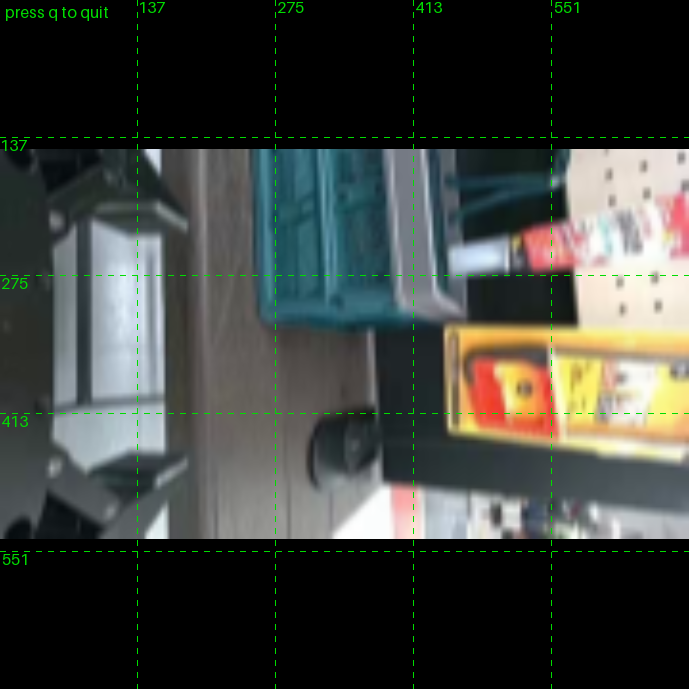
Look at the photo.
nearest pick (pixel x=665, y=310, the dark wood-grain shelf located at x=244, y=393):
dark wood-grain shelf located at x=244, y=393
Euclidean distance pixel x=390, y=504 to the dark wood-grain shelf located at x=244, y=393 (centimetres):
258.3
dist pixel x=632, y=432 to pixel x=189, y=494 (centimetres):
35.8
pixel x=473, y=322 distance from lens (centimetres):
44.7
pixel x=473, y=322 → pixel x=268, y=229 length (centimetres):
27.7
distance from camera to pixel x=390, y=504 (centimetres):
256.8
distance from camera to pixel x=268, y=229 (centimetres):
30.7
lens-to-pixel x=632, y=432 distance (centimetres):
29.9
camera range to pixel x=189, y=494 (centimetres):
24.3
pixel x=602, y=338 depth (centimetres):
28.3
